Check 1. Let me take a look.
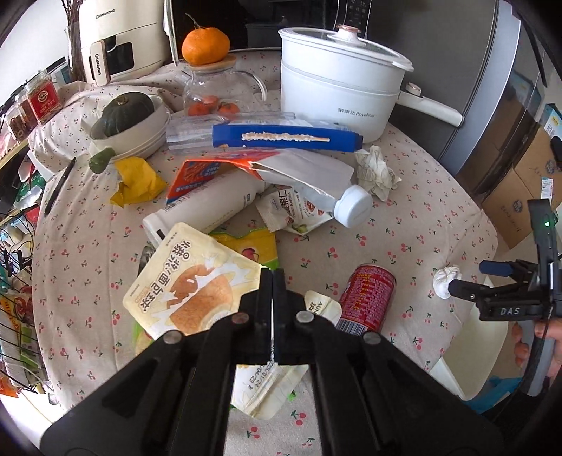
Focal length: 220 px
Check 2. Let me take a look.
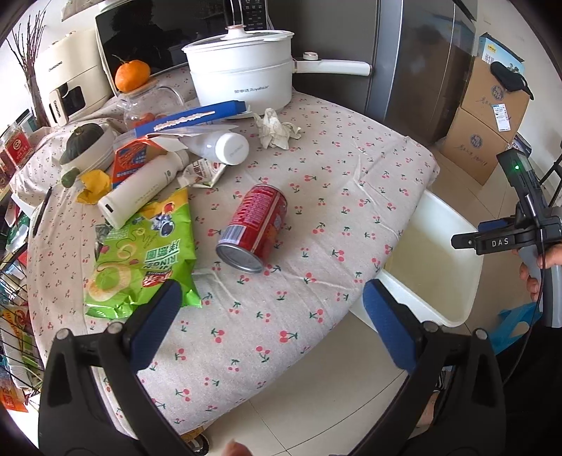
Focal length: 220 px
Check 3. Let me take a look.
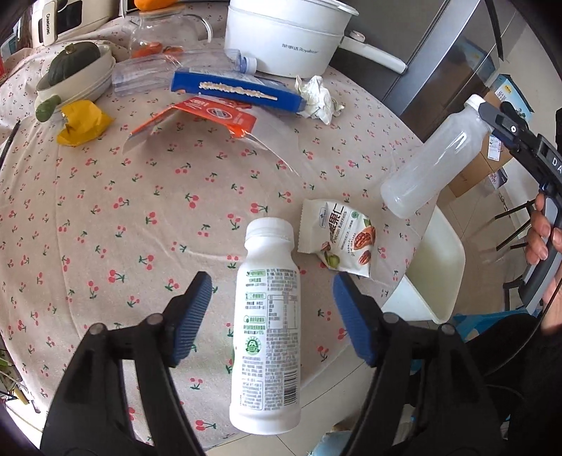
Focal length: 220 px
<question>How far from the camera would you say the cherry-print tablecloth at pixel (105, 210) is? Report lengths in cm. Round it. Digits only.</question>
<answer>17</answer>
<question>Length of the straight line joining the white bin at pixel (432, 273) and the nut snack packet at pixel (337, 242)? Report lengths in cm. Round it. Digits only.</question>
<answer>41</answer>
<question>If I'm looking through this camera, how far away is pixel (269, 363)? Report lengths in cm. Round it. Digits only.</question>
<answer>11</answer>
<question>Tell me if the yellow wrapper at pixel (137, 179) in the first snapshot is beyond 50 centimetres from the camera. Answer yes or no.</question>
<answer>No</answer>
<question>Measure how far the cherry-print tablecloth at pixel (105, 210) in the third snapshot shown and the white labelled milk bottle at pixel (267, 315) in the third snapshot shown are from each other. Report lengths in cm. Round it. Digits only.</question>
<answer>19</answer>
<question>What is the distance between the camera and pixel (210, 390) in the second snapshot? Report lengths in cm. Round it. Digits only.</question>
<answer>15</answer>
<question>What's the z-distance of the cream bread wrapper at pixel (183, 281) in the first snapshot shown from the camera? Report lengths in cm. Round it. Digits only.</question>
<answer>15</answer>
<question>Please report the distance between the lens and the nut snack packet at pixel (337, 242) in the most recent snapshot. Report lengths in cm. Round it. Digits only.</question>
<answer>21</answer>
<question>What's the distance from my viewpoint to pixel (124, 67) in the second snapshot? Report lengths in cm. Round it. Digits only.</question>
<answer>28</answer>
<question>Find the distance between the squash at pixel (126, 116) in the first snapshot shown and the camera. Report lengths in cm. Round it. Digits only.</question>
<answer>26</answer>
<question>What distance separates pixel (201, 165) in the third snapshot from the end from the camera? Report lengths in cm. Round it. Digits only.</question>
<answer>21</answer>
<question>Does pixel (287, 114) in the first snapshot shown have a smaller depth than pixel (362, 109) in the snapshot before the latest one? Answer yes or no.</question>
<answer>Yes</answer>
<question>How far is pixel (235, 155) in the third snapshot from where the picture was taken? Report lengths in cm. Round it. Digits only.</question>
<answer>24</answer>
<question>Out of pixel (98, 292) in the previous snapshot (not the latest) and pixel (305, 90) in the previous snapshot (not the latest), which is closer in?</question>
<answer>pixel (98, 292) in the previous snapshot (not the latest)</answer>
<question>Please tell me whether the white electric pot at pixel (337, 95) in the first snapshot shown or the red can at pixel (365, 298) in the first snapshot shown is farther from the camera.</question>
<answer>white electric pot</answer>
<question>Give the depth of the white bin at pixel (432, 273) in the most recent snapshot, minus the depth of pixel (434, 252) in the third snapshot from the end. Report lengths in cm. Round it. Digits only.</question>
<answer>18</answer>
